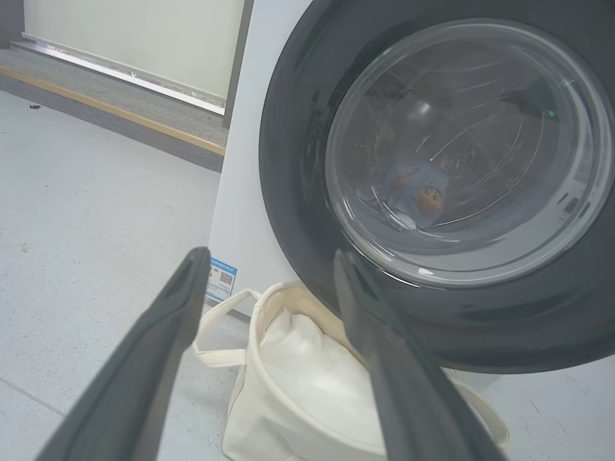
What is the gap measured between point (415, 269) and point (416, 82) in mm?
280

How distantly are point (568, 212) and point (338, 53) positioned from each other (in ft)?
1.189

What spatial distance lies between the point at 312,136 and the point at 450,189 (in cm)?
24.7

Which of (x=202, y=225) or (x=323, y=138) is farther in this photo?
(x=202, y=225)

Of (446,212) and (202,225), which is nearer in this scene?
(446,212)

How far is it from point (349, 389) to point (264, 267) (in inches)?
10.44

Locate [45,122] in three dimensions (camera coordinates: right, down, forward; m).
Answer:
(-1.175, -0.486, 1.276)

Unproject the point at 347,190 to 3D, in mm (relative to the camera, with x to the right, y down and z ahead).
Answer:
(66, -67, 536)

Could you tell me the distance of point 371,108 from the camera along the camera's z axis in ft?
1.522

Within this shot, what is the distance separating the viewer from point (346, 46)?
0.391 meters

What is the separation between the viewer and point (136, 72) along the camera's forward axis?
1381mm

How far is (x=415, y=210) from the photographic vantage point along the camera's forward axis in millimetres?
578

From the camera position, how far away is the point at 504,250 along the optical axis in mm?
479

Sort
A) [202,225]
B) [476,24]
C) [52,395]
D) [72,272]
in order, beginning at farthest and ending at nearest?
1. [202,225]
2. [72,272]
3. [52,395]
4. [476,24]

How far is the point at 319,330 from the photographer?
61.4cm

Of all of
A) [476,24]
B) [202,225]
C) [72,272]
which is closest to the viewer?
[476,24]

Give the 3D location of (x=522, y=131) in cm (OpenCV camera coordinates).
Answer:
(28.9, -13.4, 43.7)

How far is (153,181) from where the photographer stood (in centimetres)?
112.2

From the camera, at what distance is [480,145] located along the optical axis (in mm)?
474

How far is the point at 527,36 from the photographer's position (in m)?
0.361

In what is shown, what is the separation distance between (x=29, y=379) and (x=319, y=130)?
0.647m

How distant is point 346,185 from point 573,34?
0.323m
